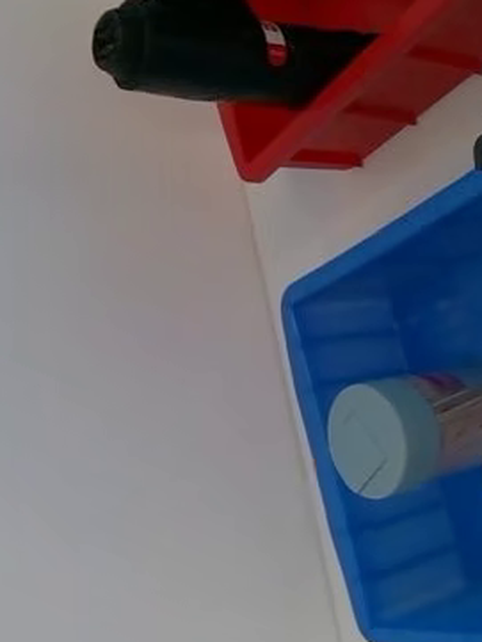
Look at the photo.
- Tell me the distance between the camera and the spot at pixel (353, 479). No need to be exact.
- 29cm.
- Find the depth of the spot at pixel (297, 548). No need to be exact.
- 44cm.
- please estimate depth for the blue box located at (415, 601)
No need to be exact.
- 32cm.
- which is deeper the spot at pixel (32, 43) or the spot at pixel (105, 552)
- The spot at pixel (32, 43).
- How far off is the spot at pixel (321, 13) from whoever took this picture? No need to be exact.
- 42cm.
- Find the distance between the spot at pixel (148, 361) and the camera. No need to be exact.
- 43cm.
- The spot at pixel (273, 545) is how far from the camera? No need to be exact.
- 44cm.
